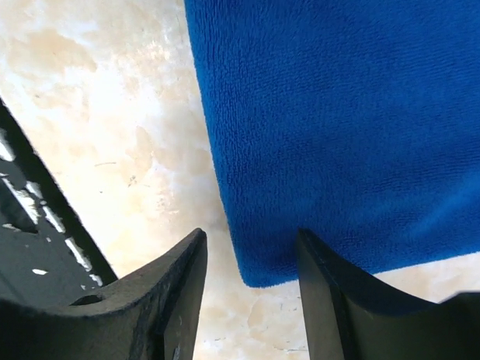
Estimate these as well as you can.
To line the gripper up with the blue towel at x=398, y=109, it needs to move 6 centimetres to the right.
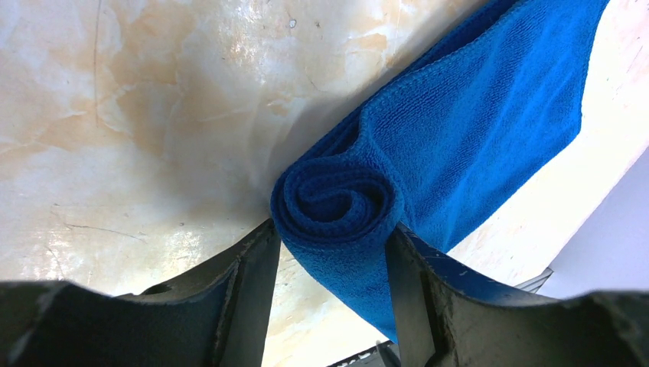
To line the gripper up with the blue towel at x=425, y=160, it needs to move 5 centimetres to the right.
